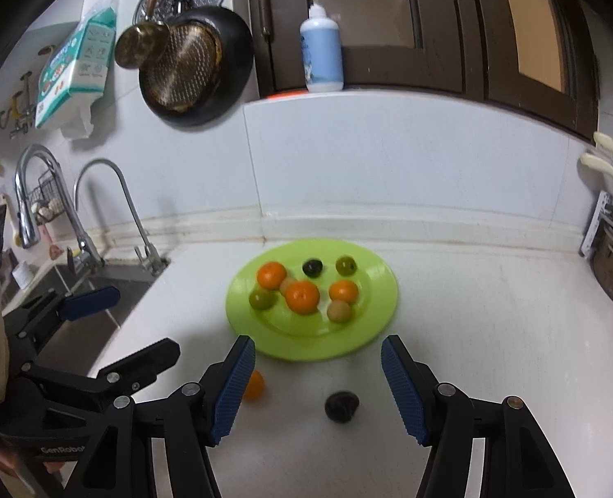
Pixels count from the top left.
<question>Check whether the surface at (197, 467) lies at a greater depth than the surface at (399, 127).</question>
<answer>no</answer>
<question>More than 31 centimeters between the camera and the surface at (396, 411)?</question>
<answer>no</answer>
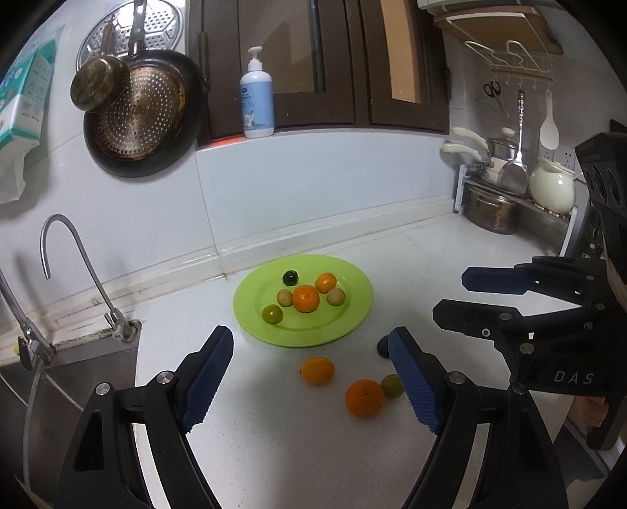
<question>Check whether the surface at (497, 287) lies at a greater depth than the surface at (301, 450).</question>
<answer>no</answer>
<question>More than 30 centimeters between the camera and the surface at (432, 78)?</question>
<answer>yes</answer>
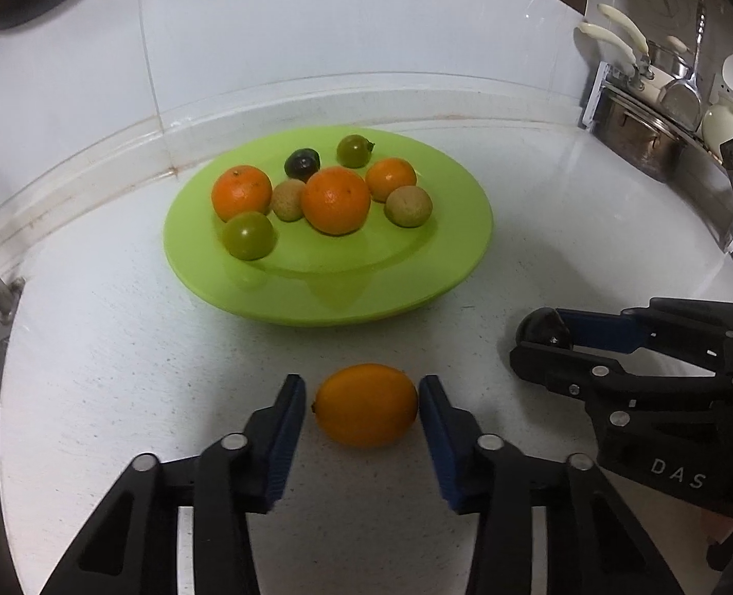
<question>Check whether the surface at (582, 206) lies at a greater depth than the surface at (446, 508).</question>
<answer>yes</answer>
<question>More than 31 centimeters between the camera and the surface at (299, 147)?</question>
<answer>no</answer>
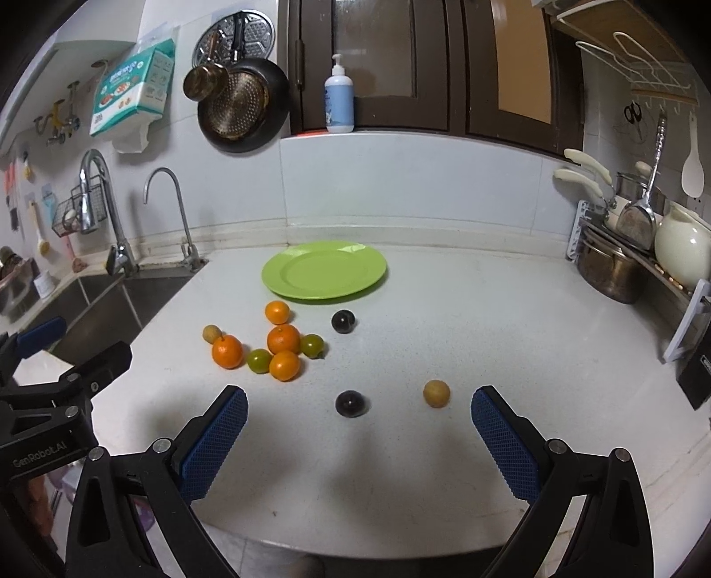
<question>Check whether the surface at (393, 519) lies at a greater depth than the surface at (414, 250).</question>
<answer>no</answer>
<question>More than 70 centimeters between the camera and the surface at (475, 295)?</question>
<answer>no</answer>
